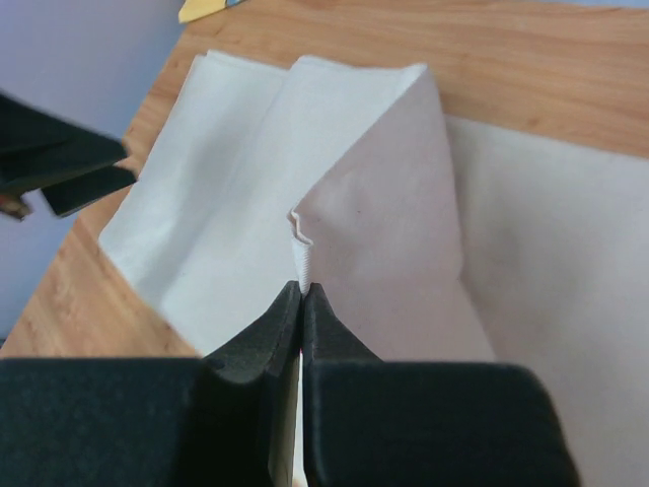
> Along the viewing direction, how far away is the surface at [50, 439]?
0.029 metres
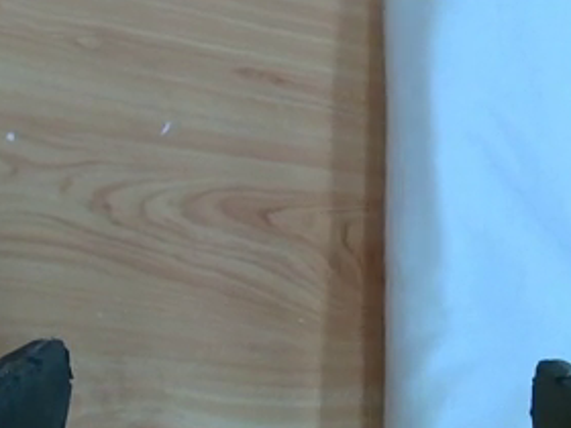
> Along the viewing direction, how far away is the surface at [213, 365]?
0.322 metres
